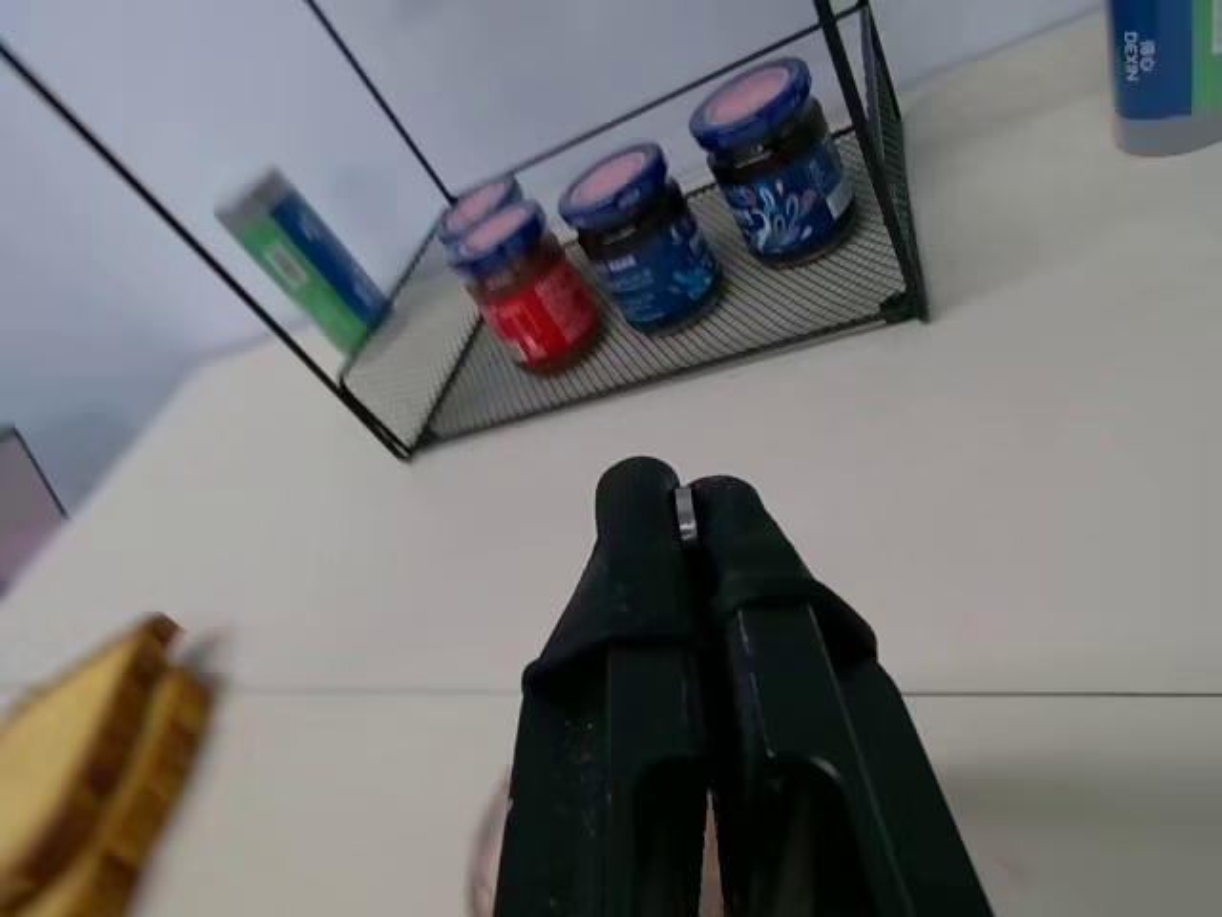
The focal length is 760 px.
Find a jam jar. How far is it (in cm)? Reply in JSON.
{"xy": [760, 128], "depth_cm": 33.4}
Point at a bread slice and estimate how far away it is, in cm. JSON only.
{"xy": [69, 740], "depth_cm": 34.5}
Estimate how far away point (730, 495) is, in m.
0.092
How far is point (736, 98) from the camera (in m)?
0.354
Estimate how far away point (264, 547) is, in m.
0.468
